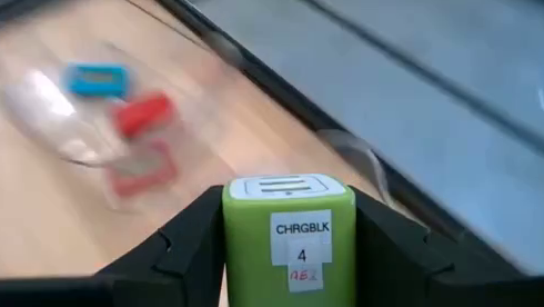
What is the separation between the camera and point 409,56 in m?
1.830

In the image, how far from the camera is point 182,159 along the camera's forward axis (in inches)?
14.66

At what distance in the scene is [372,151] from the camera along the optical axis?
0.382 metres

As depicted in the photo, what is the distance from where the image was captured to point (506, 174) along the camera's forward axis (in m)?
1.491

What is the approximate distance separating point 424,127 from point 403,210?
4.397 feet

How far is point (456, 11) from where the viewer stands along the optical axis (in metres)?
2.093

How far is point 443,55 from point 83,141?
1.905 meters

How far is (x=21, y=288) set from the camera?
1.33 inches

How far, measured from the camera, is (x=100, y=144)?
369 mm

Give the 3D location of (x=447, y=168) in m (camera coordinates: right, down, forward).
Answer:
(0.699, 0.058, 1.474)

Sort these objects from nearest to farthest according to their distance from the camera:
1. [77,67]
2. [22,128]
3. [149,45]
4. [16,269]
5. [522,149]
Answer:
1. [16,269]
2. [22,128]
3. [77,67]
4. [149,45]
5. [522,149]

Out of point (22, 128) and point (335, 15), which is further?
point (335, 15)

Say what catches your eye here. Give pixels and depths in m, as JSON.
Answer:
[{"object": "green charger block", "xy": [289, 243], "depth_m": 0.084}]

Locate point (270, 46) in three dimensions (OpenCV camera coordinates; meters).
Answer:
(-0.011, -0.534, 1.775)

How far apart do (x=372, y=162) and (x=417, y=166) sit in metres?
1.184

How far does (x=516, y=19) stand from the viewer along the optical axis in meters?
2.096

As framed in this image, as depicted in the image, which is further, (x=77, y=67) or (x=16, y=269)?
(x=77, y=67)

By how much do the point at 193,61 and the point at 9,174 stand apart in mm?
238
